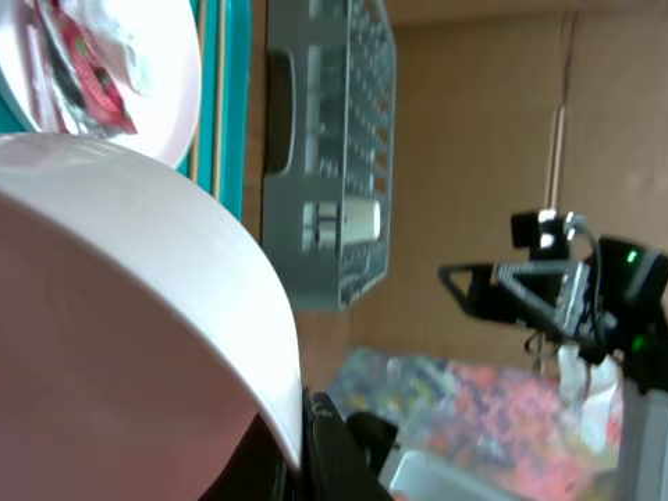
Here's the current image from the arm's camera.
In terms of distance to the camera, between the spot at pixel [21, 405] and the spot at pixel [458, 130] the larger belongs to the spot at pixel [458, 130].
Between the spot at pixel [450, 262] and the spot at pixel [458, 130], the distance is 304 mm.
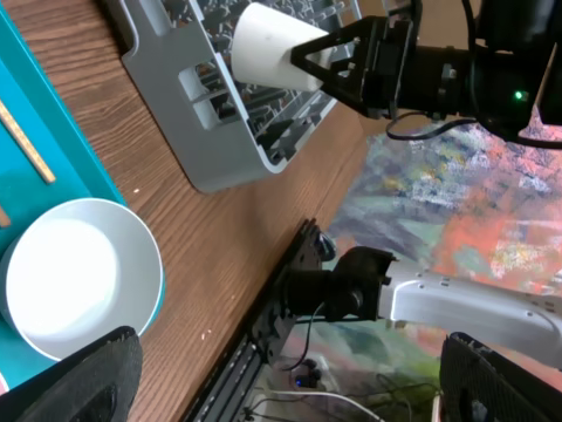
In terms of distance to the camera, between the spot at pixel [511, 318] and the spot at pixel [334, 21] the larger belongs to the spot at pixel [334, 21].
Between the spot at pixel [267, 311] and the spot at pixel [511, 318], the distance is 280 mm.
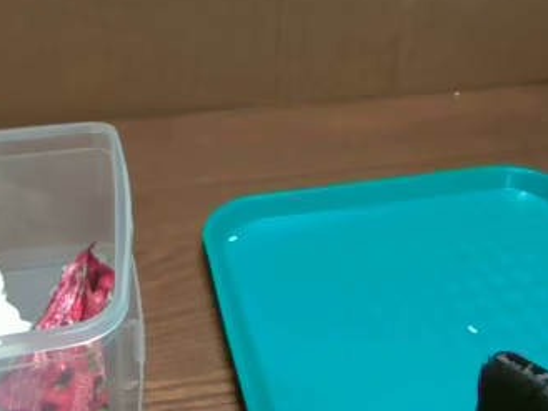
In terms of distance to the camera, between the spot at pixel [240, 207] and the spot at pixel [19, 175] the larger belongs to the spot at pixel [240, 207].
Between the spot at pixel [315, 147] and the spot at pixel [19, 175], the distance is 296 mm.
